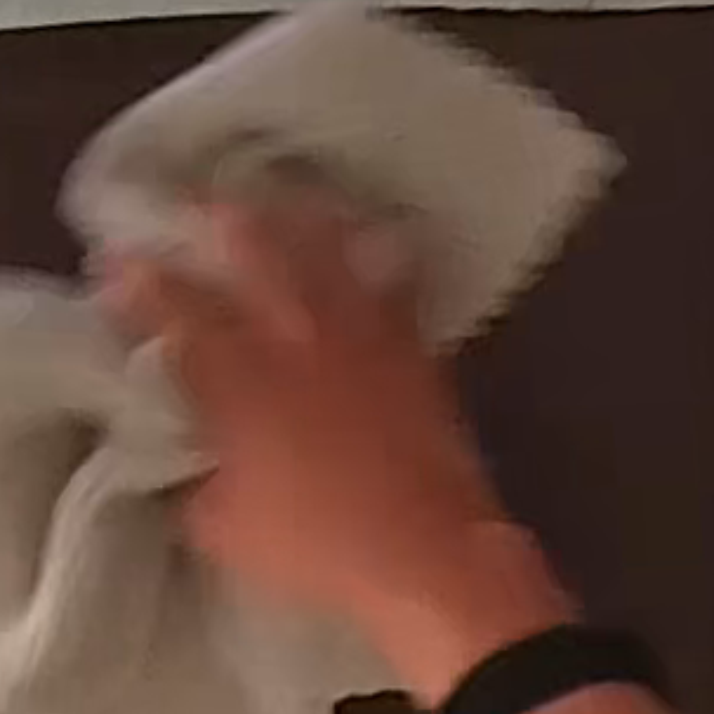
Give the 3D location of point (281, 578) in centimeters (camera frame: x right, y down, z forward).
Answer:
(-2.5, 7.5, 48.9)

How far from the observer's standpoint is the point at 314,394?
48.0cm

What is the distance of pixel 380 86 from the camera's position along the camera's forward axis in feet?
1.679

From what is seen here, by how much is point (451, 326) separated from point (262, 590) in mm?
116

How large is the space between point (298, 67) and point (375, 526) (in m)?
0.159

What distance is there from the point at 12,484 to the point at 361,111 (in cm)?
17.5

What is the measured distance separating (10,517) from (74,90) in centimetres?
21.6

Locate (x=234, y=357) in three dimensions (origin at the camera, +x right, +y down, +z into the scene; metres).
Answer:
(-0.040, 0.000, 0.472)

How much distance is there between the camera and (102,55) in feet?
2.009

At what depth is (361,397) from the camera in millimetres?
485

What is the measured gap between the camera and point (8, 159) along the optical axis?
0.594 meters

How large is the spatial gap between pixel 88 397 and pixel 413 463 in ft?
0.364

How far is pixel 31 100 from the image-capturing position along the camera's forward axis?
59.6 centimetres

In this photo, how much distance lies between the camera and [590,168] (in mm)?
523

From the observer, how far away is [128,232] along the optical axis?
1.641ft

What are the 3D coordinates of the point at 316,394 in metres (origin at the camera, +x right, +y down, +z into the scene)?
(-0.013, 0.012, 0.480)

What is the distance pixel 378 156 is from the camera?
51.2 centimetres

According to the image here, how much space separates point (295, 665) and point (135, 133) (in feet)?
0.636
